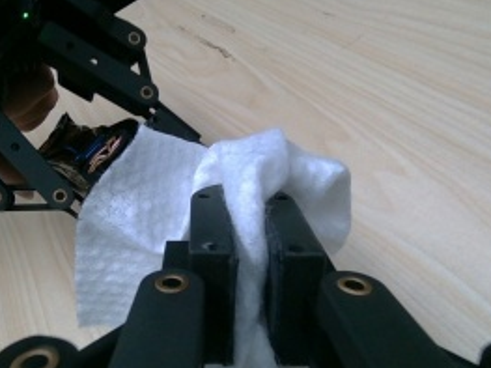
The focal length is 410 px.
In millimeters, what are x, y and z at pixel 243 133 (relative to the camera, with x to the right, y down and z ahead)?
(-2, -33, 266)

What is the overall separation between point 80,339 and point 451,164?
0.204 meters

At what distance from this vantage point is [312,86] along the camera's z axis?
0.279m

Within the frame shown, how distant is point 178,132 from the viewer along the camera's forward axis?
16.3 cm

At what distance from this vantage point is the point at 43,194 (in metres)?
0.140

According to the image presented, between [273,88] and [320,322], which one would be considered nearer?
[320,322]

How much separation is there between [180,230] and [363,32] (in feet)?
0.819

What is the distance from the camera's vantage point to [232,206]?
3.62 inches

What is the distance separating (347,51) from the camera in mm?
294

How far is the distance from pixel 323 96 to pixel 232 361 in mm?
218

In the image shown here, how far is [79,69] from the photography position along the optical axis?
0.500 feet

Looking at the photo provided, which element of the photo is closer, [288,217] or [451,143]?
[288,217]

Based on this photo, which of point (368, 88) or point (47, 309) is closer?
point (47, 309)

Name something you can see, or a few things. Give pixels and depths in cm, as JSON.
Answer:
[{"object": "wipe", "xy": [176, 197], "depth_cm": 11.3}]

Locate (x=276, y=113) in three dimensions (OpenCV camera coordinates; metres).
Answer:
(0.020, -0.046, 0.271)

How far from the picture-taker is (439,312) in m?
0.170

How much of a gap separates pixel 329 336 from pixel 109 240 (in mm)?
68

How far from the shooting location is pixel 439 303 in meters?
0.173
